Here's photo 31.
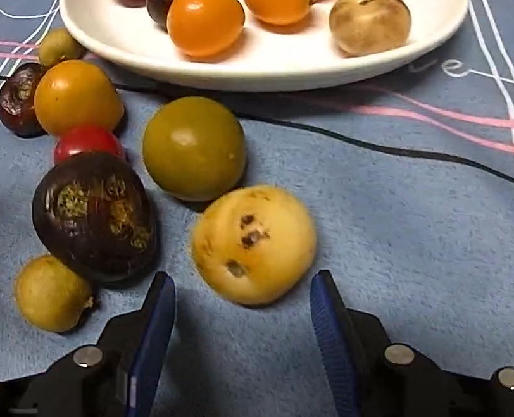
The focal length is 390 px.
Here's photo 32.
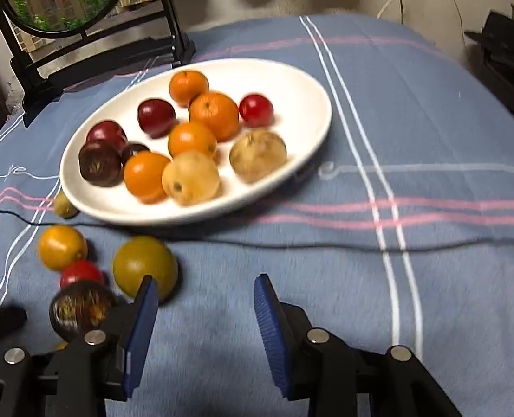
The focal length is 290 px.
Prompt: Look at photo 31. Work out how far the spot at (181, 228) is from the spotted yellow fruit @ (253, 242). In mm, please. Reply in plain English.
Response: Just about 47 mm.

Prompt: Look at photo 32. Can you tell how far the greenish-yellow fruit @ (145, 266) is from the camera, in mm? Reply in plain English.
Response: Maybe 142 mm.

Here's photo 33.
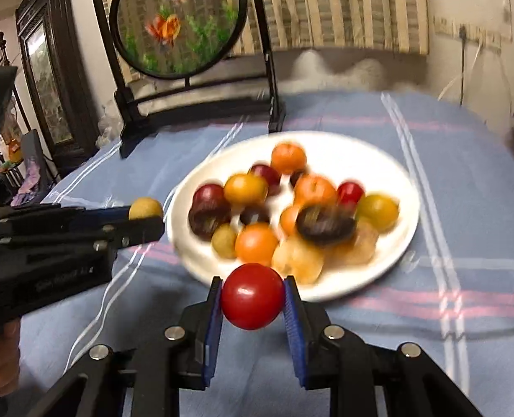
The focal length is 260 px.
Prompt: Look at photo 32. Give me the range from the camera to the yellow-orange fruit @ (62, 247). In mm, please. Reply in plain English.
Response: Looks like 160 mm.

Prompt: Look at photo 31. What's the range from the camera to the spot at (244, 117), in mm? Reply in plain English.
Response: Its depth is about 168 mm.

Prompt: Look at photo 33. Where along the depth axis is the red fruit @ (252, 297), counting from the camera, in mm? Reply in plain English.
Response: 101 mm or so.

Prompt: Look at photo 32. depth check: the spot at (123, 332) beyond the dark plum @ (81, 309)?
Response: Nope

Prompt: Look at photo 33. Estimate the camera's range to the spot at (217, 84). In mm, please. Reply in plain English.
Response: Depth: 449 mm.

